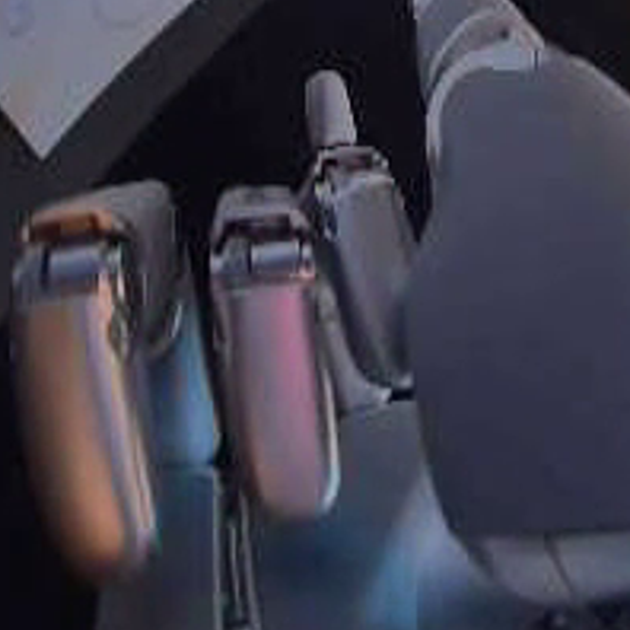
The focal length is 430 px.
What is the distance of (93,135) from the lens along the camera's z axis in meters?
0.269

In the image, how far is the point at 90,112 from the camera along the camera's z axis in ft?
0.828

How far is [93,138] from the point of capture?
10.71 inches

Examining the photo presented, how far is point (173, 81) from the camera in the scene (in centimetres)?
31.4
